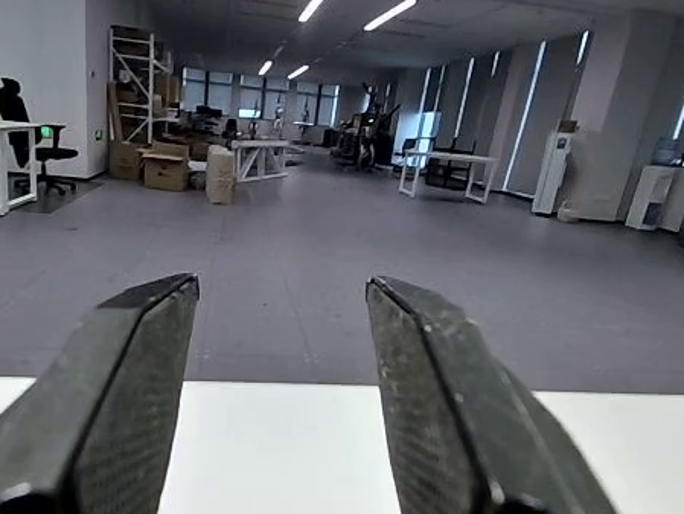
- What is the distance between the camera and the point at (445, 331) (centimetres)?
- 7.1 cm
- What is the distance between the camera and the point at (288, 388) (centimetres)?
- 48.5 cm
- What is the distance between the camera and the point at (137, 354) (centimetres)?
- 6.6 cm
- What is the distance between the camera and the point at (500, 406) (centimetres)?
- 6.1 cm
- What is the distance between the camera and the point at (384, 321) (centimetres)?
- 8.6 cm
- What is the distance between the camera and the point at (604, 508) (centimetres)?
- 5.5 cm
